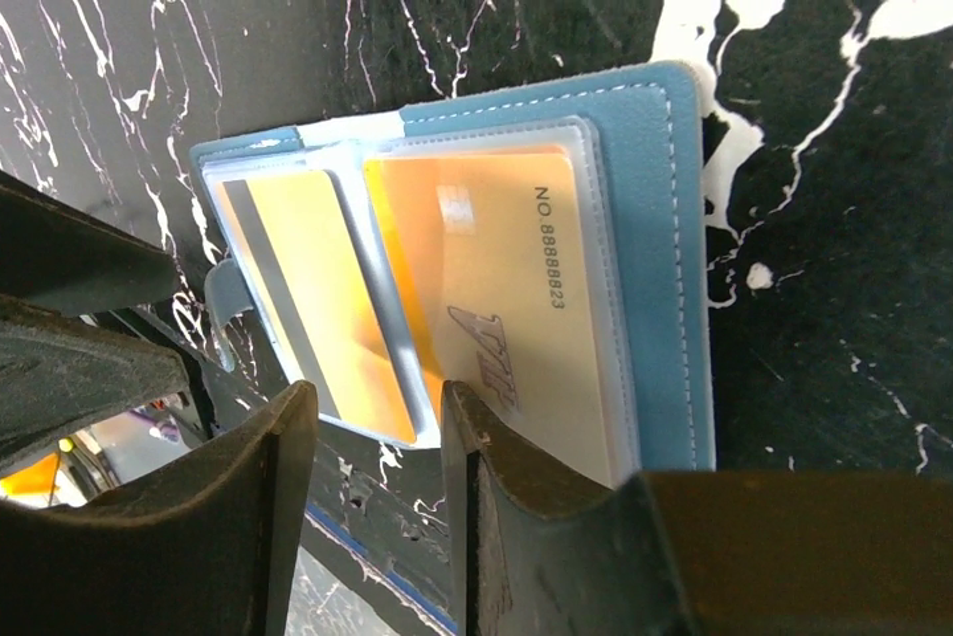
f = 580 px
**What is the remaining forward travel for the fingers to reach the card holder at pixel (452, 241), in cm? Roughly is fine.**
1

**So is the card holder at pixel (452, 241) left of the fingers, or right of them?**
right

